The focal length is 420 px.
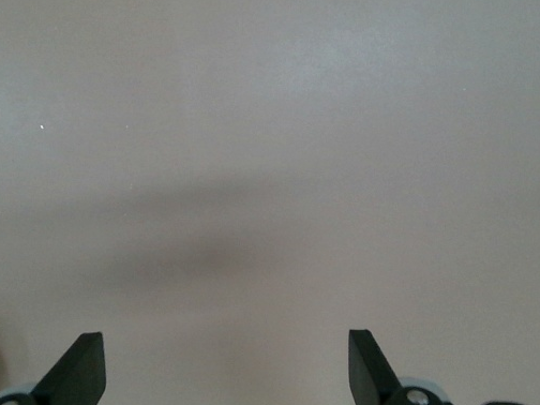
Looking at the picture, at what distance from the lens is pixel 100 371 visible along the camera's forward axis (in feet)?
0.479

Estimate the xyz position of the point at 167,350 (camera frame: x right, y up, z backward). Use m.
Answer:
(-0.152, -0.221, -0.618)

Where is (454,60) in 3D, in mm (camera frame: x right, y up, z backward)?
(234, 180, -524)

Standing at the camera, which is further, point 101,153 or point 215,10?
point 101,153

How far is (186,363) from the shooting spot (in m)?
0.622

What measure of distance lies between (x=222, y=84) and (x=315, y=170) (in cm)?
16.8

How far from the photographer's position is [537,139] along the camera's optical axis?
545 mm

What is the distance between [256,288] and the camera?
0.595 m

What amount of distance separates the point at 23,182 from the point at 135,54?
0.241 meters

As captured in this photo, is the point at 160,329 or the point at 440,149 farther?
the point at 160,329

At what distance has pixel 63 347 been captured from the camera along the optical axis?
0.619m

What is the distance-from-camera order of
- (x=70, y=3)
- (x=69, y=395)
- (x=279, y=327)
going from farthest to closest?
(x=279, y=327)
(x=70, y=3)
(x=69, y=395)

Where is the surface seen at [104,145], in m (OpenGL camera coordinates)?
(-0.225, 0.078, -0.552)

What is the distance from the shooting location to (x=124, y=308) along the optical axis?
1.979 ft

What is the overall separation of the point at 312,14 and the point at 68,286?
508 mm

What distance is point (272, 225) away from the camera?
574 mm

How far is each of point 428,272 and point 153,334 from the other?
0.404 metres

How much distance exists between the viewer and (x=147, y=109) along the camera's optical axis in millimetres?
541

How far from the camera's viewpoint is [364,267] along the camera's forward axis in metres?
0.585

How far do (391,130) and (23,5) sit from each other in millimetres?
507

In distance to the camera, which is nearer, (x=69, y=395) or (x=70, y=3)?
(x=69, y=395)

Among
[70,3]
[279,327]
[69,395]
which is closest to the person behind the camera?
[69,395]

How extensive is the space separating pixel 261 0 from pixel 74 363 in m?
0.493
